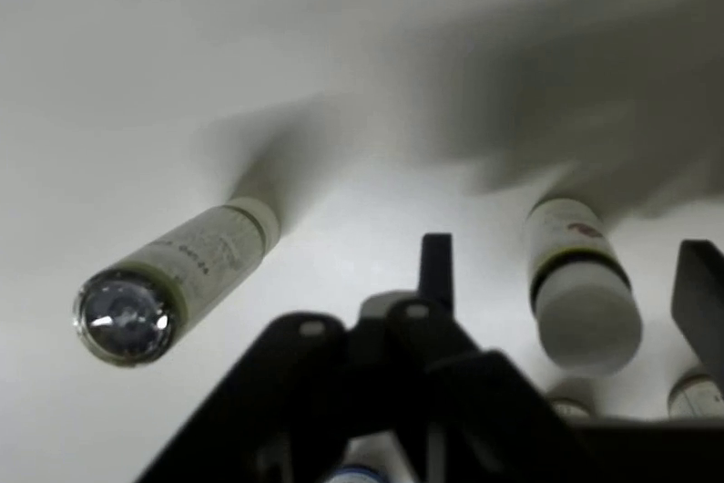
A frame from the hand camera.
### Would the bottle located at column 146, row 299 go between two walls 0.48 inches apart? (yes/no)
No.

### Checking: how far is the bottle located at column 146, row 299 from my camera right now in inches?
5.8

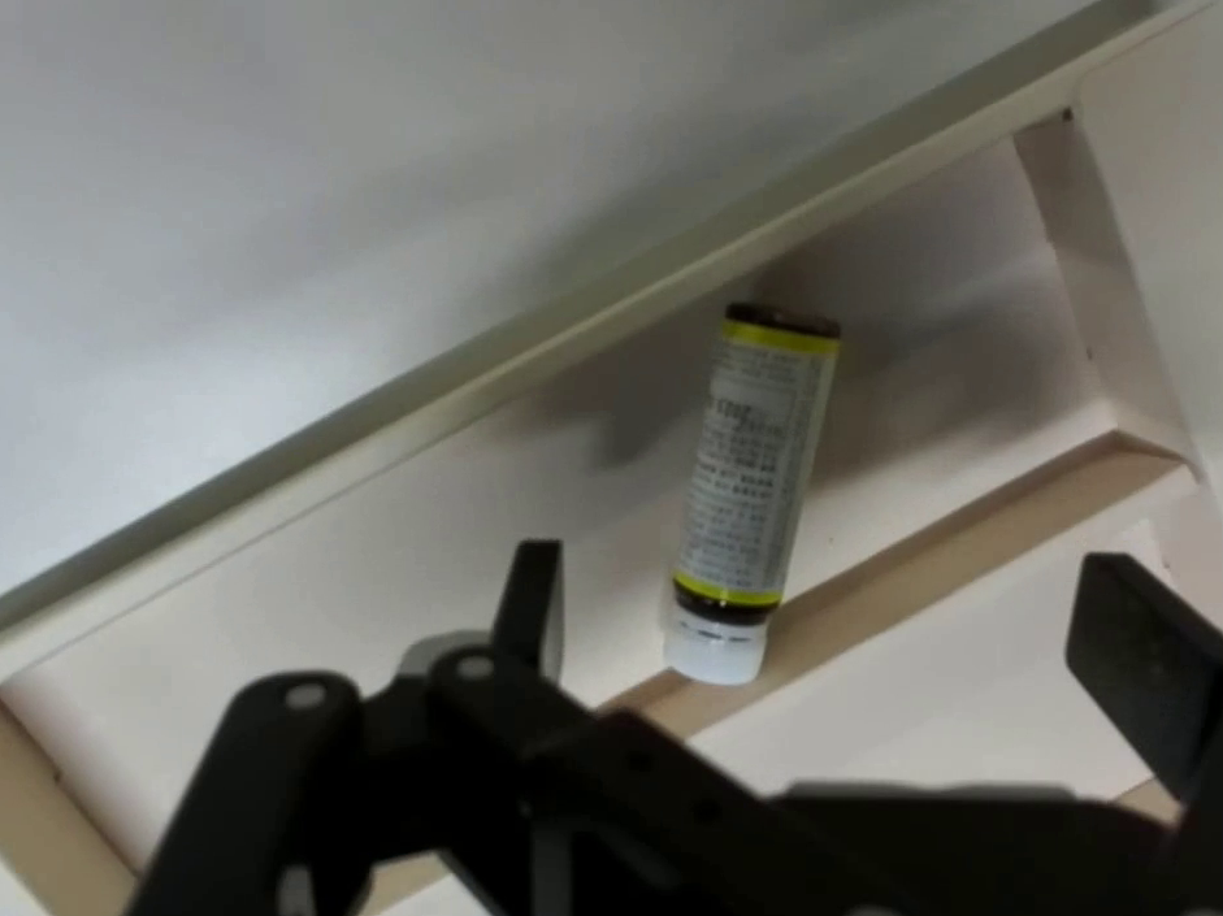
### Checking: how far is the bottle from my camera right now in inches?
7.5

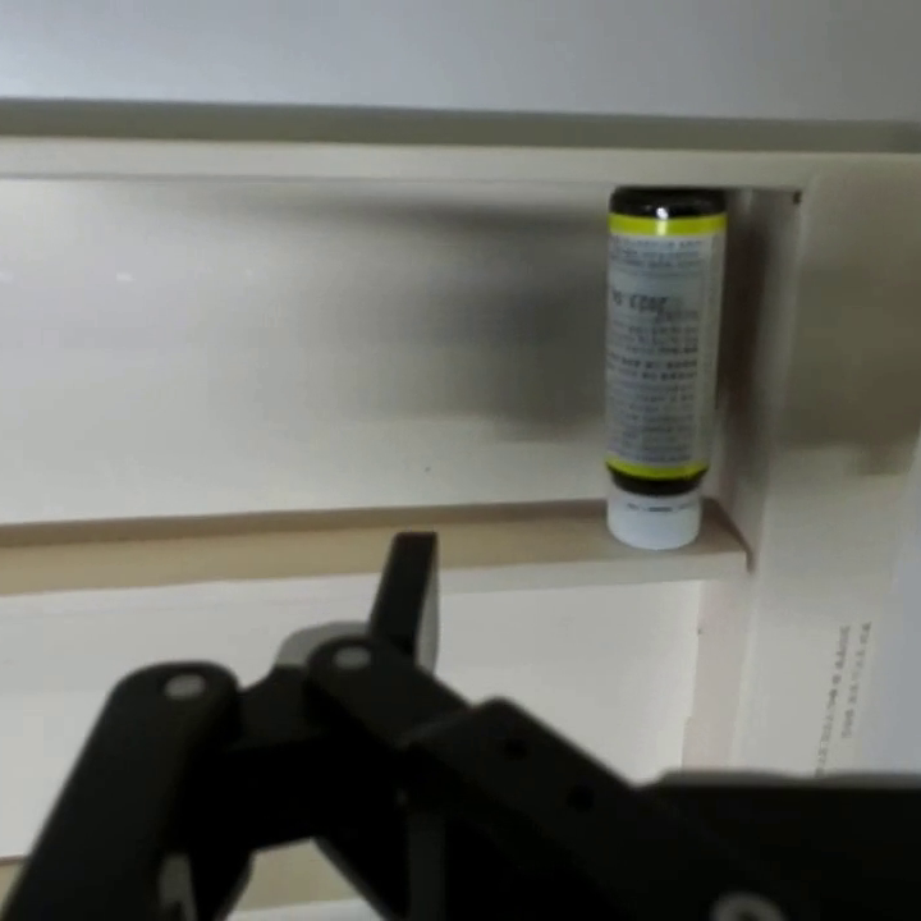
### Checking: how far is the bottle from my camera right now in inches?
7.3

